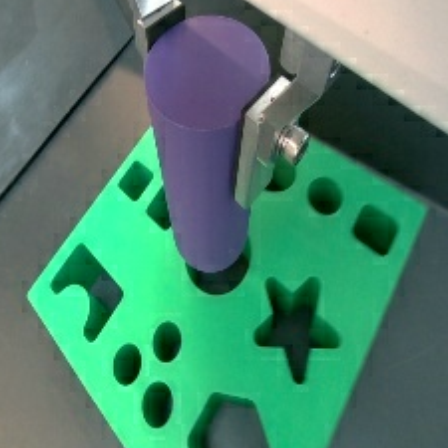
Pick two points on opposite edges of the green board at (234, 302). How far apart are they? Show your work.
Actual size ≈ 24.0 cm
Edges: (72, 233), (363, 357)
Size in the image = √((363 - 72)² + (357 - 233)²) = 316 px
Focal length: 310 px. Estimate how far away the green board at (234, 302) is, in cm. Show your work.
Distance = focal length · actual size / size in the image = 310 · 24.0 / 316 = 23.5 cm
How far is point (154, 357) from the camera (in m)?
0.23
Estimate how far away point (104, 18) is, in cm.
43.9
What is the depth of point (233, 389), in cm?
20.6
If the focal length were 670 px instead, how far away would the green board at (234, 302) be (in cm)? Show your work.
Distance = focal length · actual size / size in the image = 670 · 24.0 / 316 = 50.9 cm
